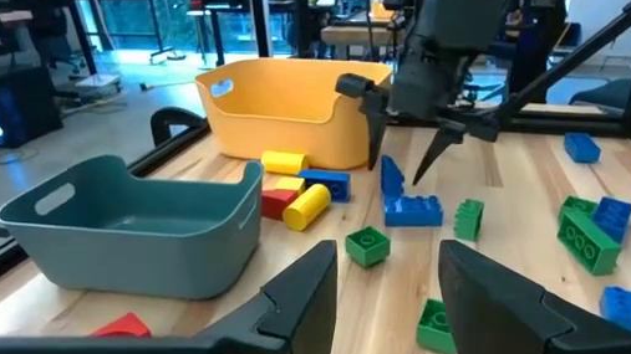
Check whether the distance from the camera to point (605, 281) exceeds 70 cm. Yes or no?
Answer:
no
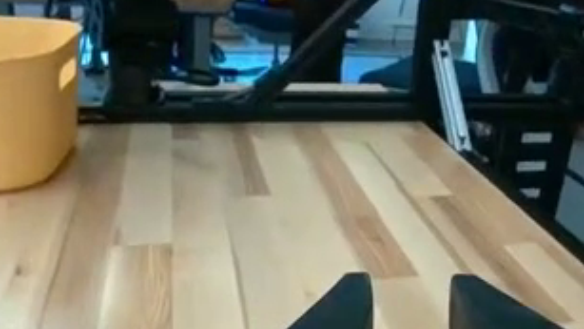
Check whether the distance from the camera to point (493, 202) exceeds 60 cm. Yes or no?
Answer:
no
